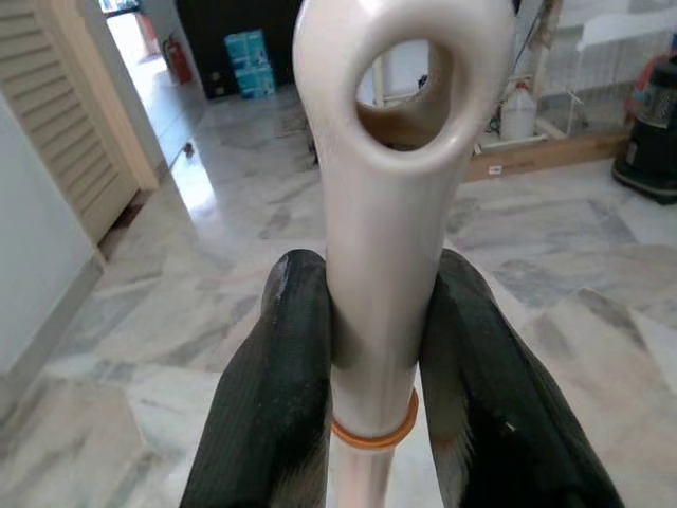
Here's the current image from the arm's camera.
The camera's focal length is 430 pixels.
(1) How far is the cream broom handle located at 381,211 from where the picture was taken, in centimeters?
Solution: 6.6
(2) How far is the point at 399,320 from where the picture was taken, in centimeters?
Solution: 7.9
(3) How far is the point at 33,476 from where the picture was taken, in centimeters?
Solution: 94.0
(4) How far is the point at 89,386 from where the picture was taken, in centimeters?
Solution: 112.7
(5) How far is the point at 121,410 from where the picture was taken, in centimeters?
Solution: 104.8
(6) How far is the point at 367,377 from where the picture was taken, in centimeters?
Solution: 9.0
